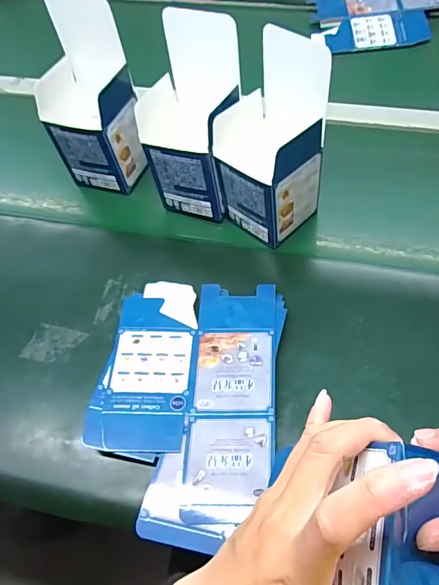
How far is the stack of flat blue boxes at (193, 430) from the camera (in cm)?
41.4
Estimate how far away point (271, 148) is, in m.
0.42
